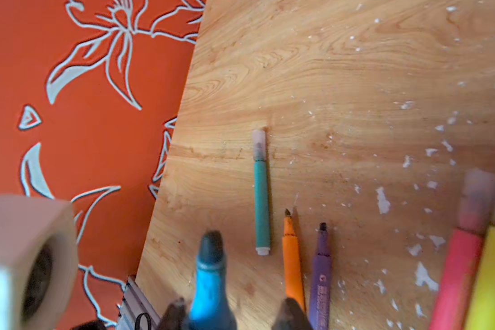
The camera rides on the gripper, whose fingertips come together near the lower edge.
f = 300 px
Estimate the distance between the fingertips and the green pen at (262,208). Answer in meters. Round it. about 0.25 meters
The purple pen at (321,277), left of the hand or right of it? right
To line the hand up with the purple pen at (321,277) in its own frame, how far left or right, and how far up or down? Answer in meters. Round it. right: 0.07 meters, down: 0.12 meters
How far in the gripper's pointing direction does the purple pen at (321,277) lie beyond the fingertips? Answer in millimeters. about 114 millimeters
